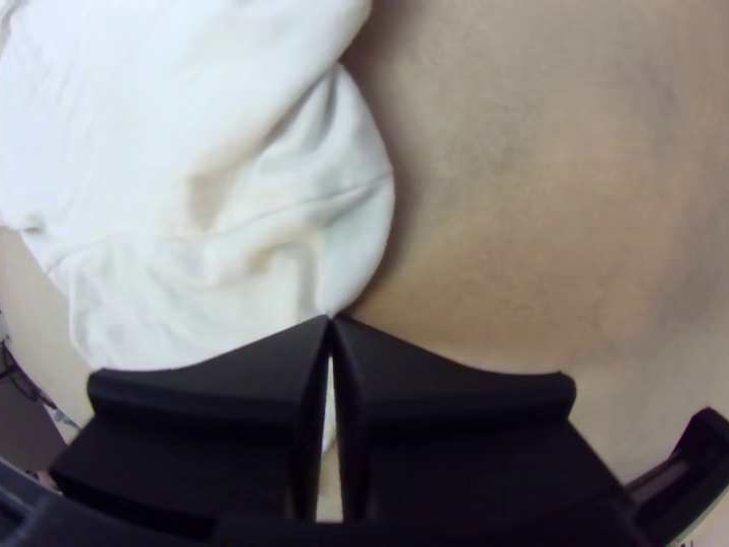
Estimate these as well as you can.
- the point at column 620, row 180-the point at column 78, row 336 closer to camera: the point at column 620, row 180
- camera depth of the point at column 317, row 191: 99 mm
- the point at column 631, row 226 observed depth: 83 mm
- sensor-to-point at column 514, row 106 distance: 83 mm
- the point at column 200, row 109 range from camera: 101 mm
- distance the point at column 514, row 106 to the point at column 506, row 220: 33 mm
